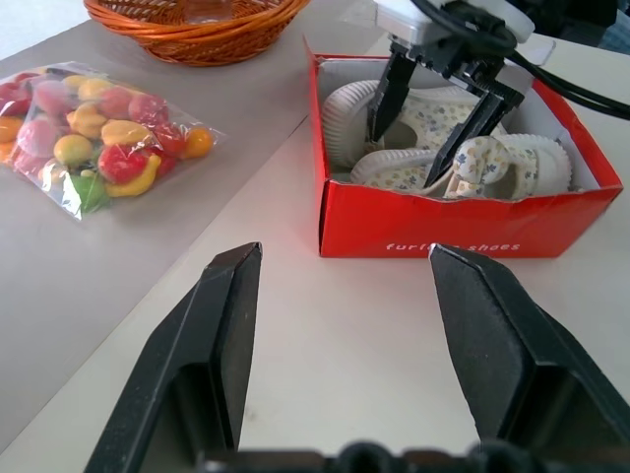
[INFO] proximity winner point (505,349) vs point (92,140): point (505,349)
[INFO] distance point (282,164) to the shoes seen at (463,159) (centimetres): 16.9
[INFO] depth to the shoes seen at (463,159) (centimetres): 22.9
[INFO] point (28,452) camera depth (centimetres): 20.9
[INFO] point (48,293) range from camera (centimetres): 27.0
[INFO] depth reading for point (116,312) (centimetres): 26.3
[INFO] point (92,140)–point (28,452) distance (centimetres): 21.8
